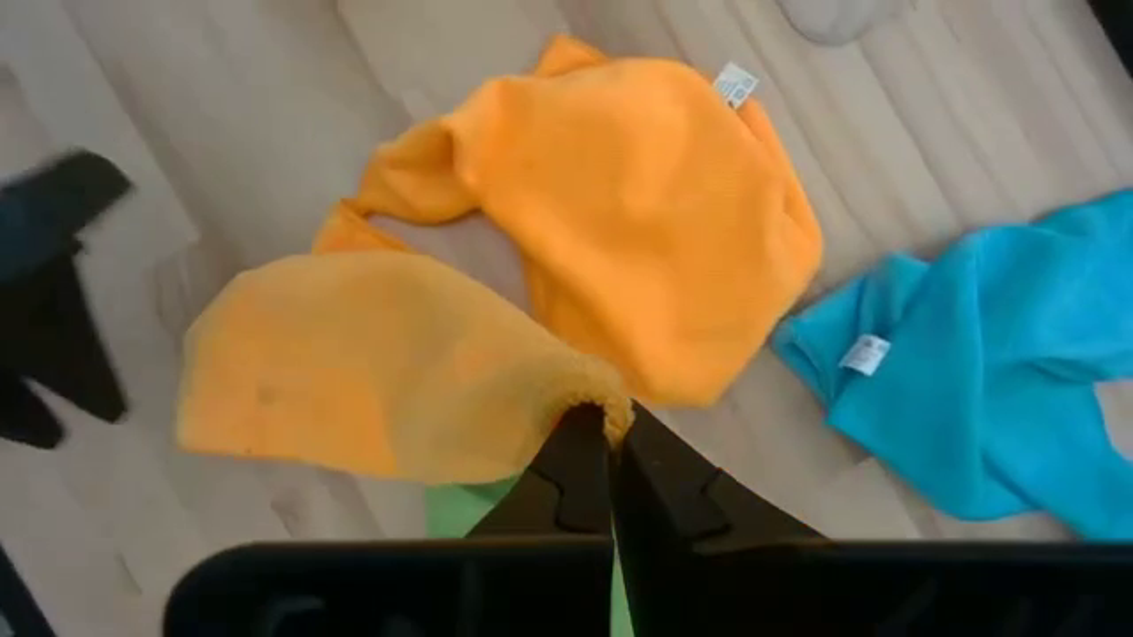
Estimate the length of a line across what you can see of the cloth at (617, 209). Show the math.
Real span ≈ 22.1 cm
Opposite edges: (430, 121), (798, 295)
Span in pixels = sqrt((798 - 430)^2 + (295 - 121)^2) = 407 px
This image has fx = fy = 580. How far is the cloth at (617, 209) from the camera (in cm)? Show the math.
Depth = focal length * real span / span in pixels = 580 * 22.1 / 407 = 31.5 cm
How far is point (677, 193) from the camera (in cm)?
31.0
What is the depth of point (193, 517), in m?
0.337
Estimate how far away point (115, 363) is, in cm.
33.8
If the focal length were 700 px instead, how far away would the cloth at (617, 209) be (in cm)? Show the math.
Depth = focal length * real span / span in pixels = 700 * 22.1 / 407 = 38.0 cm
